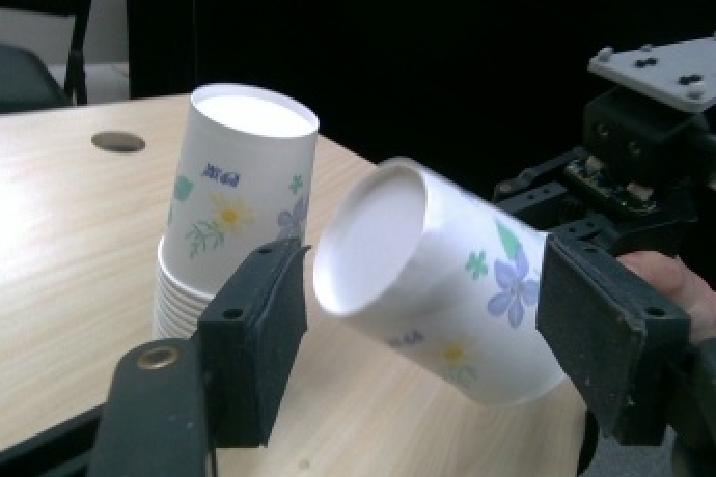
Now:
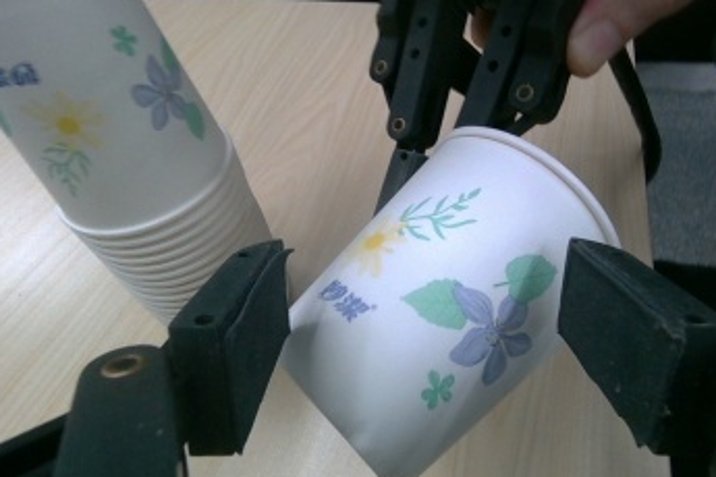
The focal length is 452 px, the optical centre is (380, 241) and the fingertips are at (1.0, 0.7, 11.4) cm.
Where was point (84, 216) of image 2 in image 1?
[181, 271]
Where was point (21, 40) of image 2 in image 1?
[244, 161]
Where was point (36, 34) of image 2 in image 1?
[256, 163]
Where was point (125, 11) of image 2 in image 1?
[306, 167]
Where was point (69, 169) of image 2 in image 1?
[205, 240]
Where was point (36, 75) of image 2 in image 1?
[237, 182]
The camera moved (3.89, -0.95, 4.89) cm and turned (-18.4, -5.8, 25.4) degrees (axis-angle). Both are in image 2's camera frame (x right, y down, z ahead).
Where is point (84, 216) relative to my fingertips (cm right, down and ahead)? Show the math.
Same point in image 1: (181, 271)
Lens distortion: small
Corrected for the turn = (181, 271) rotated by (18.4, 5.8, -25.4) degrees = (232, 201)
Disparity in x = 232 - 84 = 148 px
Pixels from centre = 232 - 380 = -148 px
Depth = (focal length * move right - pixels from centre * move ahead) / disparity = (452 * 3.89 - (-148) * 4.89) / 148 = (1758.28 - (-723.72)) / 148 = 2482 / 148 = 16.8 cm
Right of the camera = (x - centre x) * depth / focal length = (84 - 380) * 16.8 / 452 = -11.0 cm
Down from the camera = (y - centre y) * depth / focal length = (216 - 241) * 16.8 / 452 = -0.9 cm
From the fingertips = (right, down, depth) - fingertips = (-11.0, -0.9, 16.8) - (1.0, 0.7, 11.4) = (-12.0, -1.6, 5.4) cm
Would closing now pinch that exact spot? no
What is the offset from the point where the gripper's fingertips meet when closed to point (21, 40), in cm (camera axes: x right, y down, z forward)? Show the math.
Same point in image 1: (244, 161)
Lens distortion: small
Corrected for the turn = (244, 161) rotated by (18.4, 5.8, -25.4) degrees = (226, 71)
Disparity in x = 226 - 21 = 205 px
Pixels from centre = 226 - 380 = -154 px
Depth = (focal length * move right - pixels from centre * move ahead) / disparity = (452 * 3.89 - (-154) * 4.89) / 205 = (1758.28 - (-753.06)) / 205 = 2511.34 / 205 = 12.3 cm
Right of the camera = (x - centre x) * depth / focal length = (21 - 380) * 12.3 / 452 = -9.8 cm
Down from the camera = (y - centre y) * depth / focal length = (40 - 241) * 12.3 / 452 = -5.5 cm
From the fingertips = (right, down, depth) - fingertips = (-9.8, -5.5, 12.3) - (1.0, 0.7, 11.4) = (-10.8, -6.2, 0.9) cm
Would closing now pinch that exact spot? no
